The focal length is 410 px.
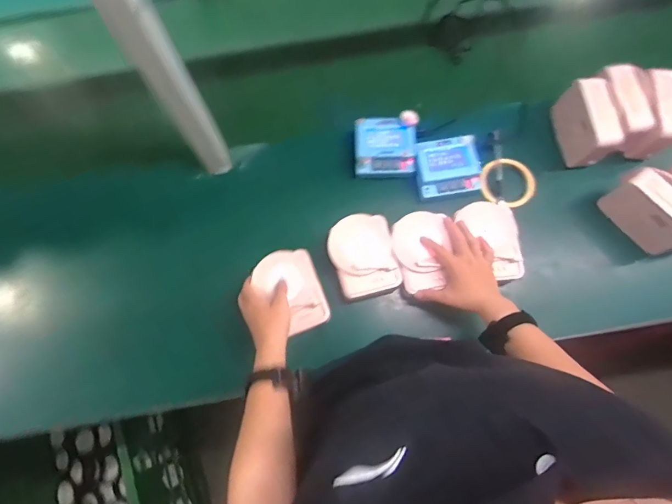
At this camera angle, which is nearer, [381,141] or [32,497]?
[381,141]

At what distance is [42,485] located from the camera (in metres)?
1.200

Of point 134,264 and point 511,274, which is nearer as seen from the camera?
point 511,274

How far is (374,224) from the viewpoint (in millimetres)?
683

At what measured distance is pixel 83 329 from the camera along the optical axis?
2.676 feet

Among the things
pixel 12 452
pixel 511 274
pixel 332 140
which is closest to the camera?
pixel 511 274

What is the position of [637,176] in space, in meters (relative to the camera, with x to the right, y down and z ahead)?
(0.463, -0.116, 0.626)

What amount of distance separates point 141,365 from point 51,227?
0.329 meters

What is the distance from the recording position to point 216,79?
0.837m

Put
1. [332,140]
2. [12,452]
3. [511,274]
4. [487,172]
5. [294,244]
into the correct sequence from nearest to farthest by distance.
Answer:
1. [511,274]
2. [487,172]
3. [332,140]
4. [294,244]
5. [12,452]

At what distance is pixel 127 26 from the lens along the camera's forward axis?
437mm

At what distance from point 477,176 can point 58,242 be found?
81.1cm

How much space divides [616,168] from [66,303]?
1.042 m

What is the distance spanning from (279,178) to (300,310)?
0.382 m

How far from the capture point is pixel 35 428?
715mm

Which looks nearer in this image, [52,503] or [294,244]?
[294,244]

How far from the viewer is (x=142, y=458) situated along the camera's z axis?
1.066 metres

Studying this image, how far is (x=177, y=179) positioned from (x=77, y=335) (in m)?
0.375

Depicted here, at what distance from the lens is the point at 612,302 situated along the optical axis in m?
0.829

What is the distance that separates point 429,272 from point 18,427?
0.741 m

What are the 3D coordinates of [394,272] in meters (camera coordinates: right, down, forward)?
(0.095, 0.033, 0.661)

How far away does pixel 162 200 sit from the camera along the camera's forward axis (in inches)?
35.36

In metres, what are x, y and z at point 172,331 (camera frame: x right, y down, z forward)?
(-0.363, 0.175, 0.902)
